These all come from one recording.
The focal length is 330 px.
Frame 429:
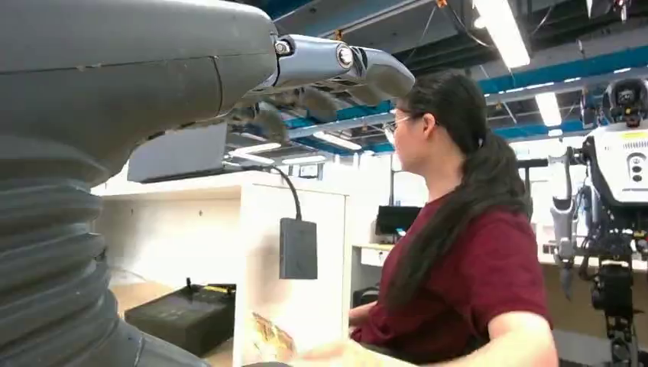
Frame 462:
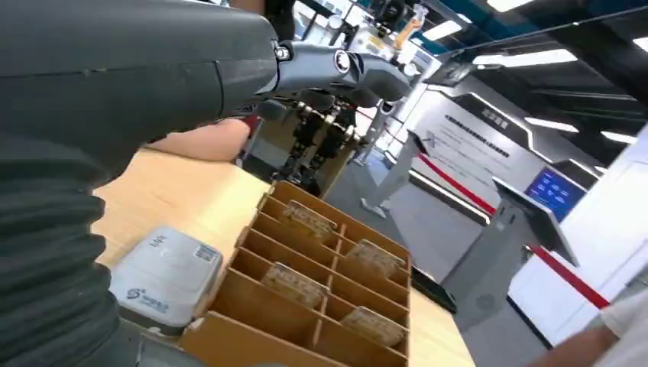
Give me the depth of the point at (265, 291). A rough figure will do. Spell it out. Two hundred ninety-eight millimetres.
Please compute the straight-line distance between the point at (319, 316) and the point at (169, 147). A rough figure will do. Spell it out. Four hundred eighty millimetres.
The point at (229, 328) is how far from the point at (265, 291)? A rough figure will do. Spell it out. Forty-six millimetres.
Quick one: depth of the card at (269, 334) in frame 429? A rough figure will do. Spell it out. Three hundred ninety-nine millimetres.
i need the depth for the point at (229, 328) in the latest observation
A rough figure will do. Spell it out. Two hundred sixty-two millimetres.
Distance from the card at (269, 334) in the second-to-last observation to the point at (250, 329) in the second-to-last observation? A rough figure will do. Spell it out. Twenty-six millimetres.
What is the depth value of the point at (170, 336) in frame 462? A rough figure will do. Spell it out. Two hundred ninety-two millimetres.
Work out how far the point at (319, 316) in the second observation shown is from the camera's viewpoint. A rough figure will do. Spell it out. Three hundred four millimetres.
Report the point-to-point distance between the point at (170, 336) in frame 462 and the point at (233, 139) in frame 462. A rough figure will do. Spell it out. Four hundred ninety-eight millimetres.
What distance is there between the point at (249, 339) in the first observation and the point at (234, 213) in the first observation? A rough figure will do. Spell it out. Three hundred eighty-three millimetres.
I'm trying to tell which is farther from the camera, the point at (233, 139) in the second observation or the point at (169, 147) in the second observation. The point at (233, 139) in the second observation.
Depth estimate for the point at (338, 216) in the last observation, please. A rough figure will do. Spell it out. Four hundred nineteen millimetres.
